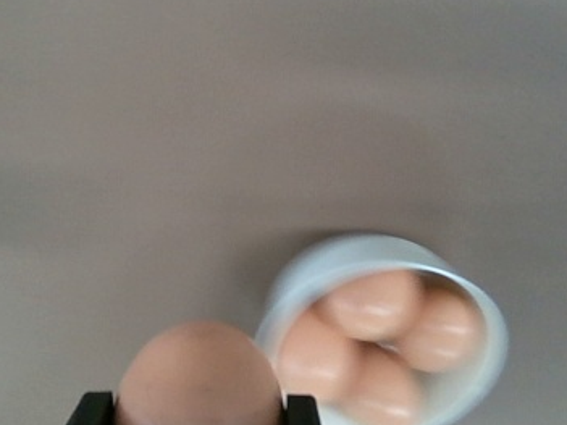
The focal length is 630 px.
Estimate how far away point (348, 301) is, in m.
0.29
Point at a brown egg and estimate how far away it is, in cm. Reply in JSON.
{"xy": [197, 417], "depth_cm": 13.9}
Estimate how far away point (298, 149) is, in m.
0.30
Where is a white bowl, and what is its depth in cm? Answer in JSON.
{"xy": [341, 259], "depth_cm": 30.6}
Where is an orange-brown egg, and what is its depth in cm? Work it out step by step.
Location: (441, 340)
Opposite edges: (421, 369), (466, 298)
Apparent span = √((466 - 421)² + (369 - 298)²) = 84 px
True span ≈ 4.2 cm
Depth = focal length · true span / apparent span = 630 · 4.2 / 84 = 31.5 cm
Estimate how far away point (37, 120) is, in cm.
29.2
